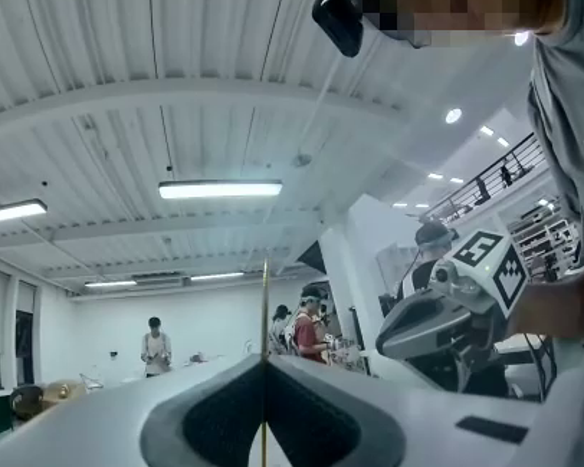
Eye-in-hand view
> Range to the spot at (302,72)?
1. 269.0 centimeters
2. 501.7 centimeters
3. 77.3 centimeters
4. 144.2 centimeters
4
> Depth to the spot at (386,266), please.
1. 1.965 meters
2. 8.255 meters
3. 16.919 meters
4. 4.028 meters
4
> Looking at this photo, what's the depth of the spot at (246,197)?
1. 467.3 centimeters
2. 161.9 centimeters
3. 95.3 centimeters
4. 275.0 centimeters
4
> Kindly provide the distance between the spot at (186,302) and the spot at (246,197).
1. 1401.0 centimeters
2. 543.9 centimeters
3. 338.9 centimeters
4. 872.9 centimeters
3
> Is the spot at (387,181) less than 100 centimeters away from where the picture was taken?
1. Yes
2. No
2
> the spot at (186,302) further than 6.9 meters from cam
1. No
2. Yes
1
